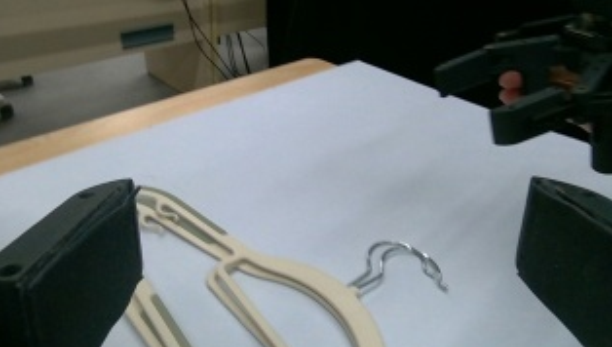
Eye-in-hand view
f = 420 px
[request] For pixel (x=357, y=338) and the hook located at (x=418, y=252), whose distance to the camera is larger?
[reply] hook located at (x=418, y=252)
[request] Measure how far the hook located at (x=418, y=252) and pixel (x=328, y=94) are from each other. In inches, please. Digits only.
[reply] 12.6
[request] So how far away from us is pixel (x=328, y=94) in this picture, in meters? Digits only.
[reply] 0.612
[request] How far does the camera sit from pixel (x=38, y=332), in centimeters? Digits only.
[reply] 5.9
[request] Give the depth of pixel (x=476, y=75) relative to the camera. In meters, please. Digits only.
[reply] 0.322
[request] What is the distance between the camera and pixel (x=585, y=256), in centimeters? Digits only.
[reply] 7.8
